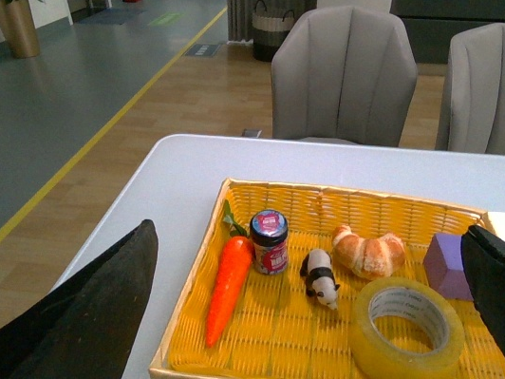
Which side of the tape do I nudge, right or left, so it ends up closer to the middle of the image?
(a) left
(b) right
b
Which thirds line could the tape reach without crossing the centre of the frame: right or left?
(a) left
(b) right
b
